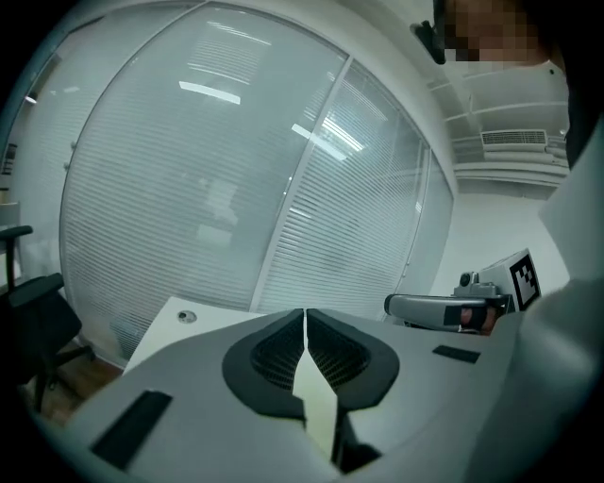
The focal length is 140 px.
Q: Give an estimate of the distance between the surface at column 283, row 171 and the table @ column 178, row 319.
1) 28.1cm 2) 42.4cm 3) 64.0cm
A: 3
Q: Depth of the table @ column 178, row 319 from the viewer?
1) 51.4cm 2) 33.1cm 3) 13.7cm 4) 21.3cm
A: 2
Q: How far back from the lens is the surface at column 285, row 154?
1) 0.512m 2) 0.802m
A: 1
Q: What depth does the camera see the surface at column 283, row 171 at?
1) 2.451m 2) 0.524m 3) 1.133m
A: 2
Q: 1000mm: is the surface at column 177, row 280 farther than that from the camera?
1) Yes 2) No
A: 2
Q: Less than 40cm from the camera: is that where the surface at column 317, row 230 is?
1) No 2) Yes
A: 1
